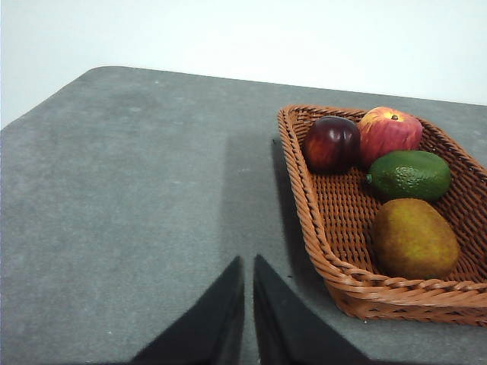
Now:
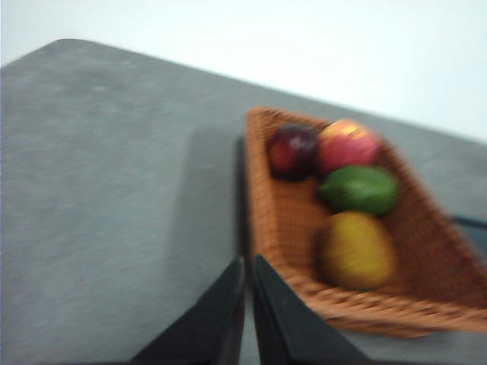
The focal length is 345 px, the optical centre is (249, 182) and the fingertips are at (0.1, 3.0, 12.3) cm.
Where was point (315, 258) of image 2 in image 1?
[372, 249]
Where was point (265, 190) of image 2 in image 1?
[305, 186]
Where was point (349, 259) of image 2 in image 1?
[408, 247]
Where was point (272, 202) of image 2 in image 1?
[314, 198]
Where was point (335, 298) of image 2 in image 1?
[398, 288]
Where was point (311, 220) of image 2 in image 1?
[361, 212]
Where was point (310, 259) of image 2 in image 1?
[367, 251]
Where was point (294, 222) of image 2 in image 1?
[343, 215]
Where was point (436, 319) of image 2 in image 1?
out of view
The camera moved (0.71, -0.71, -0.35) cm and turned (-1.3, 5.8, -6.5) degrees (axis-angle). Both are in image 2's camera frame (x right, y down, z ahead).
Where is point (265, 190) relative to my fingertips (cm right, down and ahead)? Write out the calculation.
Same point in image 1: (305, 186)
Lens distortion: small
With the camera's turn undone = (305, 186) rotated by (1.3, -5.8, 6.5) degrees = (269, 182)
Disparity in y = 182 - 190 = -8 px, too small to triangulate
Depth ≈ 28.8 cm
Right of the camera = (x - centre x) · depth / focal length = (265 - 249) · 28.8 / 345 = 1.3 cm
Down from the camera = (y - centre y) · depth / focal length = (190 - 182) · 28.8 / 345 = 0.7 cm
From the fingertips = (right, down, depth) - fingertips = (1.3, 0.7, 28.8) - (0.1, 3.0, 12.3) = (1.2, -2.3, 16.5) cm
Would the fingertips close on that exact spot? no
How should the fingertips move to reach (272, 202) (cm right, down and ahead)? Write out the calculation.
Same point in image 1: (314, 198)
Lens distortion: small
With the camera's turn undone = (314, 198) rotated by (1.3, -5.8, 6.5) degrees = (277, 195)
Disparity in y = 195 - 202 = -7 px, too small to triangulate
Depth ≈ 36.7 cm
Right of the camera = (x - centre x) · depth / focal length = (272 - 249) · 36.7 / 345 = 2.4 cm
Down from the camera = (y - centre y) · depth / focal length = (202 - 182) · 36.7 / 345 = 2.1 cm
From the fingertips = (right, down, depth) - fingertips = (2.4, 2.1, 36.7) - (0.1, 3.0, 12.3) = (2.3, -0.9, 24.4) cm
Would the fingertips close on that exact spot? no
